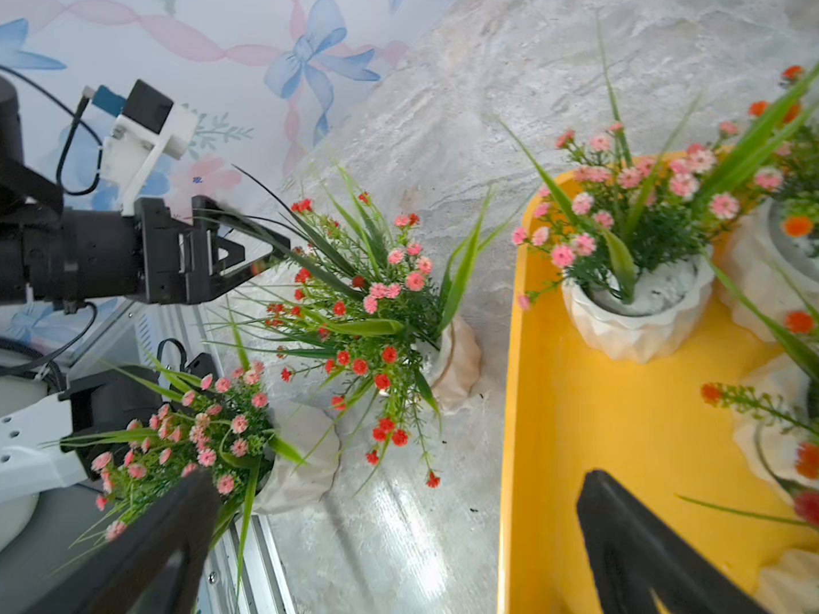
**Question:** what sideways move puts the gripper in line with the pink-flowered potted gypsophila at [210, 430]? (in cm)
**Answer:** 14.5 centimetres to the left

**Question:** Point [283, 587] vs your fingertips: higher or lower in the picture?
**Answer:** lower

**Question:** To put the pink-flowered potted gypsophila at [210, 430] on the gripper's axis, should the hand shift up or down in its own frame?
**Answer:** down

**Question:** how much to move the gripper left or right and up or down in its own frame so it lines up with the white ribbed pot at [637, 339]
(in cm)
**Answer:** 15.7 centimetres to the right, 6.6 centimetres down

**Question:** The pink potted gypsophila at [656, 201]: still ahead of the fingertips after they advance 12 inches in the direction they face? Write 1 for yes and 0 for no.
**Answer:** 0

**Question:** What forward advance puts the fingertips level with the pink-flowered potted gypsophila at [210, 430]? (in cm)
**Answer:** approx. 14.4 centimetres

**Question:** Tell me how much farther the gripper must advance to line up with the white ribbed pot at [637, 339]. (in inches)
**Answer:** approx. 6.0 inches

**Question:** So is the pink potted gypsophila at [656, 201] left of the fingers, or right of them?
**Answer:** right

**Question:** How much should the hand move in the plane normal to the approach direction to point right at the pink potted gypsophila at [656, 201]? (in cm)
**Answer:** 12.9 centimetres to the right, 3.0 centimetres up

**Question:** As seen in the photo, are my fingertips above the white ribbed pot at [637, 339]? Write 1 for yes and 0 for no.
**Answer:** 0

